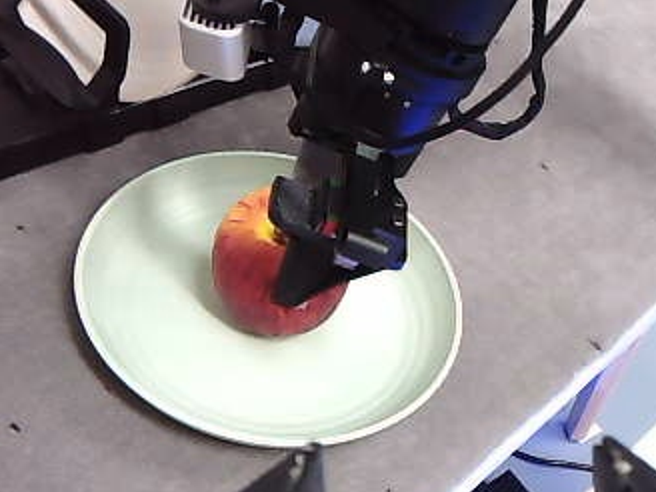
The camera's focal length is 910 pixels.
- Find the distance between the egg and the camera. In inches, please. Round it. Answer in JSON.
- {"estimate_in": null}
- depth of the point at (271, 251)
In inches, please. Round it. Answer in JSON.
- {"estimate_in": 18}
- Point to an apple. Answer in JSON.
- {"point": [269, 273]}
